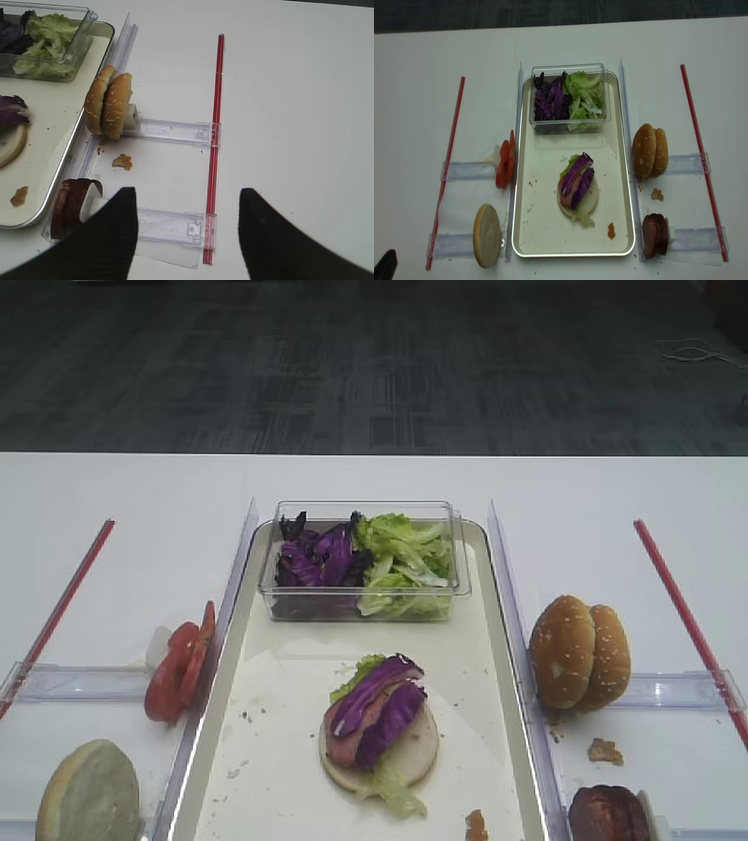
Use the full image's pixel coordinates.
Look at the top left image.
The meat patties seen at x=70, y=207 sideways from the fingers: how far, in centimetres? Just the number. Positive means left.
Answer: 11.5
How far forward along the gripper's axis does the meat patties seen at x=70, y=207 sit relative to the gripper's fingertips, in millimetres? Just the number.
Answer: 132
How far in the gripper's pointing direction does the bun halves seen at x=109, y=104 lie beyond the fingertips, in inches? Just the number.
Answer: 8.3
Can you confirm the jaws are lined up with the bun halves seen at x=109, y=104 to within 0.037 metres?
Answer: No
